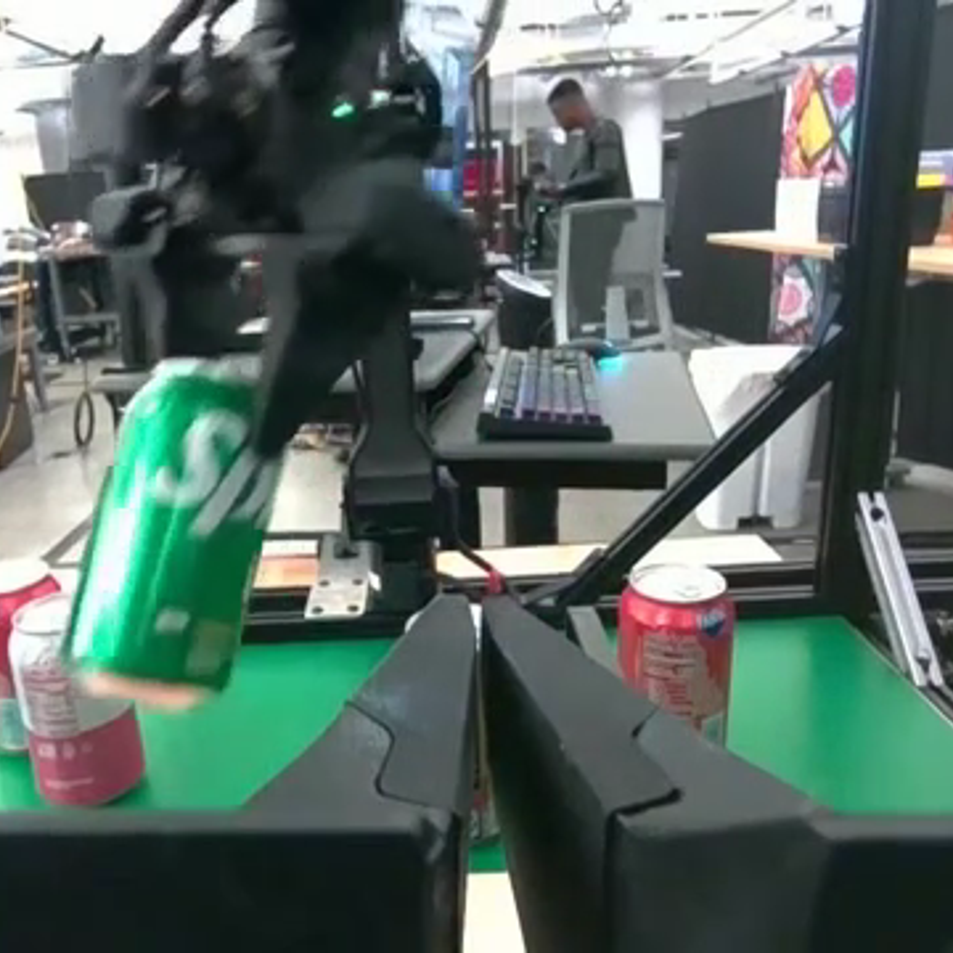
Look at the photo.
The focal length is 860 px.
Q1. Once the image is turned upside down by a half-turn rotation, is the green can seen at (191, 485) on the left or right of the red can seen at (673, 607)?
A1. right

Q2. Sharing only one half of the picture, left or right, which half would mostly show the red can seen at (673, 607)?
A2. right

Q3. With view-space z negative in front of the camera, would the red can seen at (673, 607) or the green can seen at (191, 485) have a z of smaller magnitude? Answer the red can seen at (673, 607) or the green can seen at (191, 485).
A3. the green can

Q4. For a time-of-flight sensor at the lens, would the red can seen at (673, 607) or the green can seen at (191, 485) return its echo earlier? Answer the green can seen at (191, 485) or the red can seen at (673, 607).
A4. the green can

